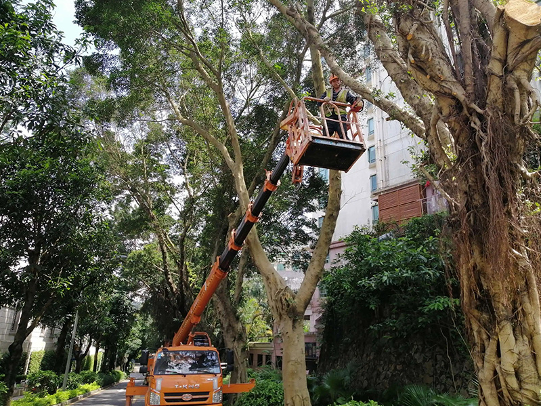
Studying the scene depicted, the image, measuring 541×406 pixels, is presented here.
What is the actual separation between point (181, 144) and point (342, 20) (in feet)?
29.7

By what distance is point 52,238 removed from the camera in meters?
10.9

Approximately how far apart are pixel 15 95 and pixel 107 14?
5403 millimetres

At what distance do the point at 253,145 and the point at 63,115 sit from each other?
8.06 m

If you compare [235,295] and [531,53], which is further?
[235,295]

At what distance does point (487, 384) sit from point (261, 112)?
38.8 feet

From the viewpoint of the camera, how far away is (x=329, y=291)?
14591 mm

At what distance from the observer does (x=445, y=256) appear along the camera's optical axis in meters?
5.14

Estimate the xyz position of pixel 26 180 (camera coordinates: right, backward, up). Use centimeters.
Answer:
(-622, -1031, 57)

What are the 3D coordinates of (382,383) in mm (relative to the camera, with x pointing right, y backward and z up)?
(3263, -11820, -5258)

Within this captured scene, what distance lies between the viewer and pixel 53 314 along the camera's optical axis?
1726 centimetres

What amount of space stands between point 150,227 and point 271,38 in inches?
387

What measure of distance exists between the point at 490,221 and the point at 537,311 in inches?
38.4

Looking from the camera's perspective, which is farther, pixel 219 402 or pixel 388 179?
pixel 388 179

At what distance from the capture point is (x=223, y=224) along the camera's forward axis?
1513cm

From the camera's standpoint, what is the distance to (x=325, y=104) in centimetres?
730

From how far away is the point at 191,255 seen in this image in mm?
22577

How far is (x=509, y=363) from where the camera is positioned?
12.9 ft

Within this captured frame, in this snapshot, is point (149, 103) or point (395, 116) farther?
point (149, 103)

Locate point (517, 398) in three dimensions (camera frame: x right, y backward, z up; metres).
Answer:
(2.35, -3.85, -1.86)

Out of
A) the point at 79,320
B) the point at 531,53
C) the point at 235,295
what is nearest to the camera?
the point at 531,53

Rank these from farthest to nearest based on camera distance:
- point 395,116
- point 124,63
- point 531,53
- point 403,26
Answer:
point 124,63 > point 395,116 > point 403,26 > point 531,53

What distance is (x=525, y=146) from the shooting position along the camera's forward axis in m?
4.48
